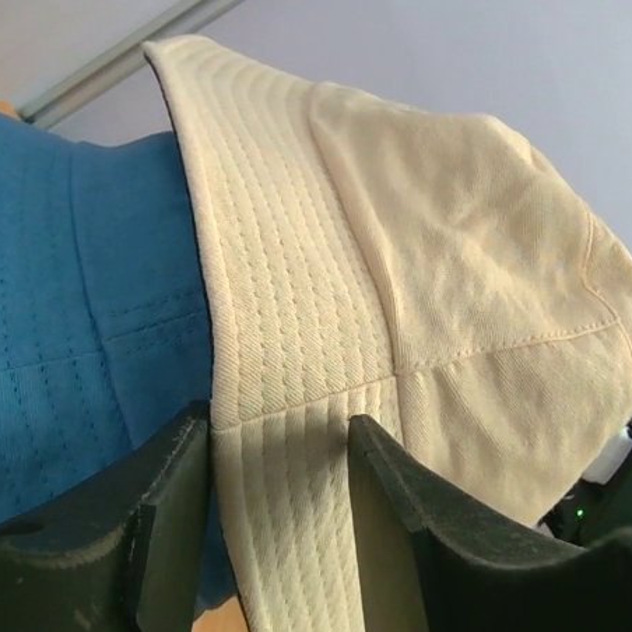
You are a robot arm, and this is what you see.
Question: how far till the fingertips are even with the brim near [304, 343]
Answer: 0.9 cm

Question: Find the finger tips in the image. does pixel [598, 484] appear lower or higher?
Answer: lower

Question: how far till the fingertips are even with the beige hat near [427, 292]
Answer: 3.4 cm

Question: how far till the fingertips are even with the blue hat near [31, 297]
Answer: 1.7 cm

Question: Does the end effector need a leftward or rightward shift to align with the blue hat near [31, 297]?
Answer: left

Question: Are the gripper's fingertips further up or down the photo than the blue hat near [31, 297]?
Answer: down

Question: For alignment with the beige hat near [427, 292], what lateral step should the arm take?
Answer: 3.9 cm right

